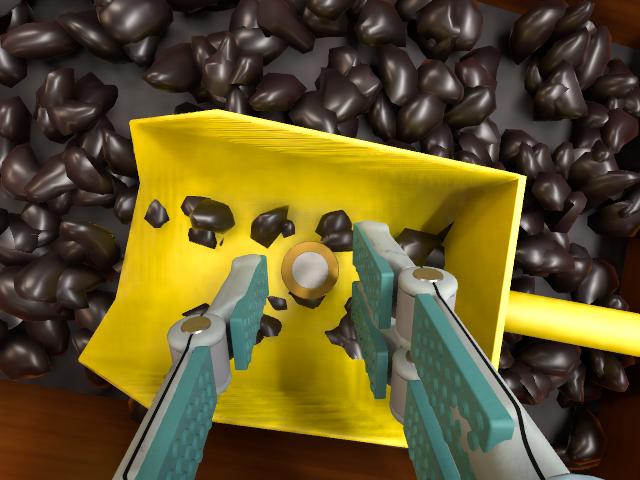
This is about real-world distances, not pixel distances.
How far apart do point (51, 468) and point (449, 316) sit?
0.142 metres

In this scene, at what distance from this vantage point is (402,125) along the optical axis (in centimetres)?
18.3

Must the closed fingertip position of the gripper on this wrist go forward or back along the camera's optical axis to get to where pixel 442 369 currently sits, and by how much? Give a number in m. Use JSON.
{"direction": "back", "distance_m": 0.064}

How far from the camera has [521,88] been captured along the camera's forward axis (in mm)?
202

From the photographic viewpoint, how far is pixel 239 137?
136 mm

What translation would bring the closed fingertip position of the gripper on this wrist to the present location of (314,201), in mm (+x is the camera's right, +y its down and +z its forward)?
(1, -38, 36)

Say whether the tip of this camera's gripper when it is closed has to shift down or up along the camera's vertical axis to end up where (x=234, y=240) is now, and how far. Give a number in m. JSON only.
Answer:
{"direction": "up", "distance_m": 0.020}

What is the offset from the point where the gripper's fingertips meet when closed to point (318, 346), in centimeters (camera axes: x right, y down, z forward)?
(0.3, 3.0, 3.4)

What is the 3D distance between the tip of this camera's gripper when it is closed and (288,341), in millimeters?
44

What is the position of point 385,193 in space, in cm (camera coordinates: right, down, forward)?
(3.0, -2.1, 16.0)

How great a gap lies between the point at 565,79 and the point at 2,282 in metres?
0.289

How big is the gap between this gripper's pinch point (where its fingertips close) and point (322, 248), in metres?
0.042

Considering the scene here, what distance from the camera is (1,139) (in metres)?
0.162

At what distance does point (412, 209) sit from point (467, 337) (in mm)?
105

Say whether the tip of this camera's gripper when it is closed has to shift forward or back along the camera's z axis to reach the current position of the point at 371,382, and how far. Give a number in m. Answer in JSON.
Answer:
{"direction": "back", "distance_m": 0.018}

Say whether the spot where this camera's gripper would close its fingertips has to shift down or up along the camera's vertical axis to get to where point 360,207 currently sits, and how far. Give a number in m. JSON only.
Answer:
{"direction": "up", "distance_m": 0.036}

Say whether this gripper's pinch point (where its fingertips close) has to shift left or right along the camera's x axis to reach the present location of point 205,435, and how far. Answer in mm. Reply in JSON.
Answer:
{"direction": "left", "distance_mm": 22}

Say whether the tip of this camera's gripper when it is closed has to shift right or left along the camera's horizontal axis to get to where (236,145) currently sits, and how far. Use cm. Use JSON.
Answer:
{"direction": "left", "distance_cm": 3.2}

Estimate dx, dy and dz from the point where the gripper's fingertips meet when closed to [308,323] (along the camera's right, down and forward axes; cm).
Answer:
(-0.2, 2.0, 4.0)

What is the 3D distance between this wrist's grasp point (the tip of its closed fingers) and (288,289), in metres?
0.039
